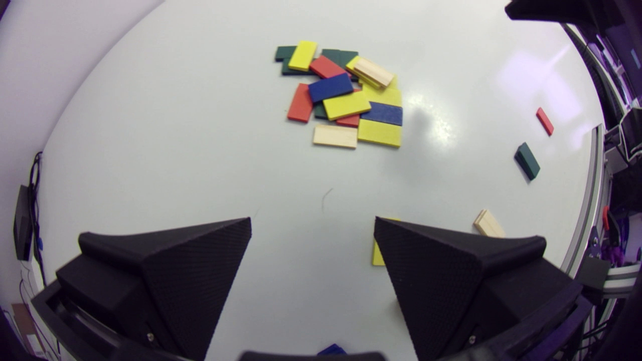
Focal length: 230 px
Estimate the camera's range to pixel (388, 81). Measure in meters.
Approx. 0.209 meters.
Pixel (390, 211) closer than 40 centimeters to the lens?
Yes.
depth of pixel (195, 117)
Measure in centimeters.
Approx. 23.5 centimeters.
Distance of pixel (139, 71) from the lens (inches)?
Approx. 10.9 inches.
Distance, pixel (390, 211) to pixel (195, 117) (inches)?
Approx. 9.0 inches.
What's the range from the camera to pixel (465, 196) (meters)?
Approx. 0.186 meters.
